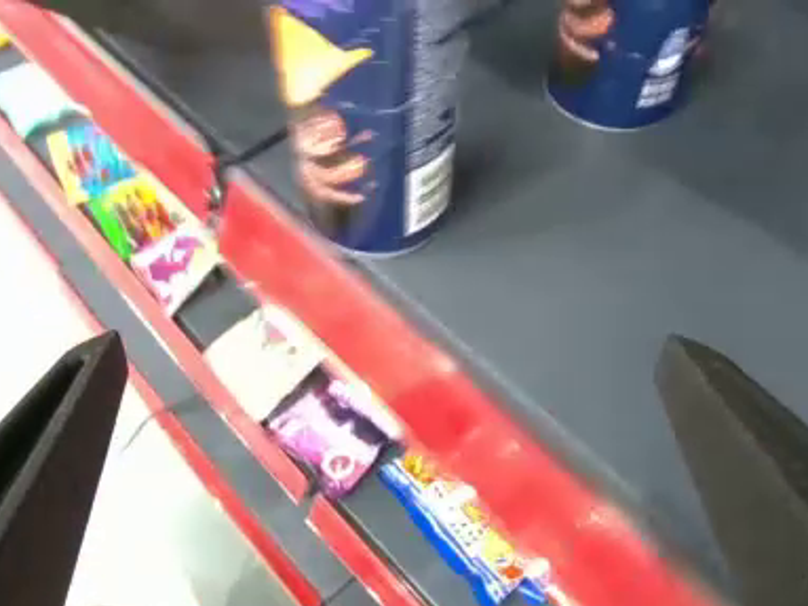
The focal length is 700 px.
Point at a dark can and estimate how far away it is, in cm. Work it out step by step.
Position in the image: (625, 39)
Opposite edges: (553, 65), (686, 65)
Apparent size = 686 - 553 = 133 px
Actual size: about 5.7 cm
Distance = focal length * actual size / apparent size = 700 * 5.7 / 133 = 30.0 cm
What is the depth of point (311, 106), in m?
0.247
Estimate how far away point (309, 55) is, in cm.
22.9
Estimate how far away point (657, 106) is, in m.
0.324
